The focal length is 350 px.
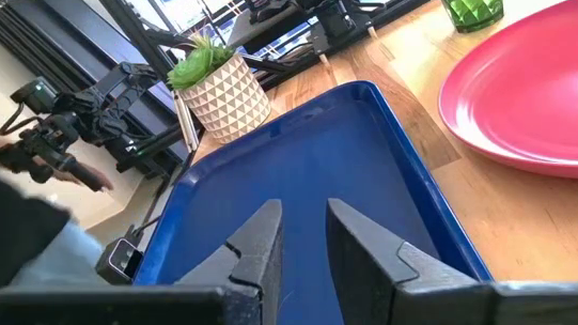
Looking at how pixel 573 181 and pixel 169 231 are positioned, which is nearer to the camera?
pixel 573 181

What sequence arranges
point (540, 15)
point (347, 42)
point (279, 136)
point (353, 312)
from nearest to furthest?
point (353, 312)
point (540, 15)
point (279, 136)
point (347, 42)

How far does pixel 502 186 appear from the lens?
280mm

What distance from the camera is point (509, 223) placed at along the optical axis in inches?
10.03

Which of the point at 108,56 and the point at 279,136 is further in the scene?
the point at 108,56

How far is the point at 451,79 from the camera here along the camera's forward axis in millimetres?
367

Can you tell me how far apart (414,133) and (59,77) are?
103.28 inches

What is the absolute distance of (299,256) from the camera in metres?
0.335

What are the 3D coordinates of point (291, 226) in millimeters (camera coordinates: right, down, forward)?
(2, 68, 376)

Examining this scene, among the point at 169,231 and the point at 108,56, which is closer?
the point at 169,231

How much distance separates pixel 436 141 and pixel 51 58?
2639 millimetres

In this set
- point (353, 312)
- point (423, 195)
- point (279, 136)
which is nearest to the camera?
point (353, 312)

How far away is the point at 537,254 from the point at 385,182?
0.470ft

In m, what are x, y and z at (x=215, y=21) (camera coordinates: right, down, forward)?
(-0.693, -1.316, 3.185)

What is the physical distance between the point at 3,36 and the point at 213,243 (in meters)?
2.580

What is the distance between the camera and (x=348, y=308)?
87 millimetres

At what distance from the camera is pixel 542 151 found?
285 mm

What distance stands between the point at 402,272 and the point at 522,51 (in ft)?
1.315

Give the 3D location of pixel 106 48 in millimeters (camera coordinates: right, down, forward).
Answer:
(-1382, -860, 2531)

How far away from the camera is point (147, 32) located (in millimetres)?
687

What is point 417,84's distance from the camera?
462 mm

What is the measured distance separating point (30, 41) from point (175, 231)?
7.968 feet

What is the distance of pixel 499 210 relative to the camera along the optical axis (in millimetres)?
266
